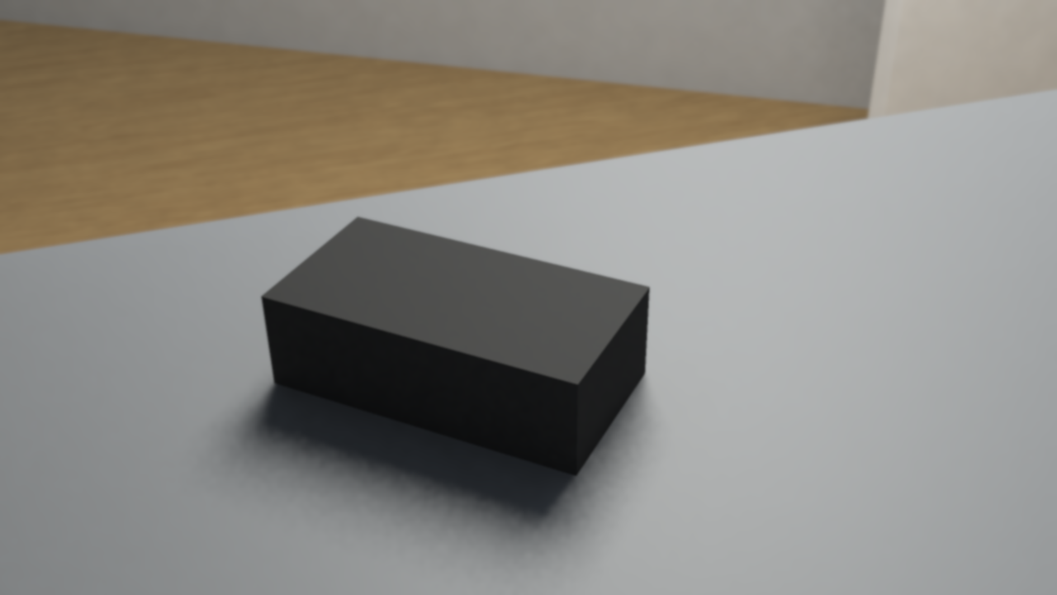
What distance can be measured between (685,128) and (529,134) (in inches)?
12.64

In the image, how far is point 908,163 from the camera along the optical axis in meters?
0.354

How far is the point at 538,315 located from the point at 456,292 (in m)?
0.019

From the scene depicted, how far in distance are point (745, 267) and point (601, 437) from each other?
0.077 meters

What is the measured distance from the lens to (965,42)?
1669 mm

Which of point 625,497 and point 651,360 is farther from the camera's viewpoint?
point 651,360

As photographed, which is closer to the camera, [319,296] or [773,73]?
[319,296]

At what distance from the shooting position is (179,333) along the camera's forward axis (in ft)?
0.935

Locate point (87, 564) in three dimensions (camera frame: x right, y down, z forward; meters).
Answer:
(-0.079, 0.048, 0.224)

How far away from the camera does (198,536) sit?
0.752ft

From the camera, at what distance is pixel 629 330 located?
0.252 meters

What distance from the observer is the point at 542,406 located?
237 mm

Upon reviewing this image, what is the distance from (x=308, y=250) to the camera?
316mm

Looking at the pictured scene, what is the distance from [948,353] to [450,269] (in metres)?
0.112

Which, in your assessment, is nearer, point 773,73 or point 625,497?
point 625,497

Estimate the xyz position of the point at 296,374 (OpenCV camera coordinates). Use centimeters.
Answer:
(-4.9, 1.6, 26.4)

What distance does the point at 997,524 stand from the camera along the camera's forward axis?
23.0 cm
